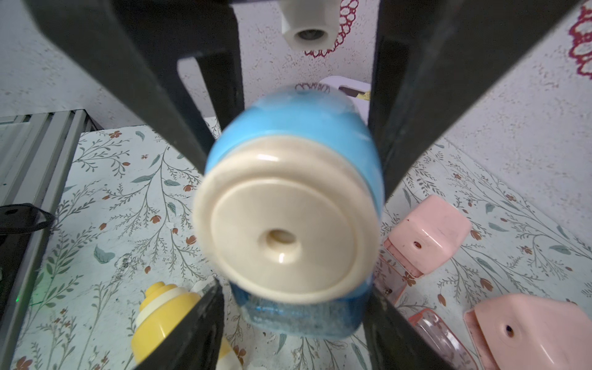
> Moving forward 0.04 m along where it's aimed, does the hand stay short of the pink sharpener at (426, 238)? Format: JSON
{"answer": true}
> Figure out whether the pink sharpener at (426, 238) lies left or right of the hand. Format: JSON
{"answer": "right"}
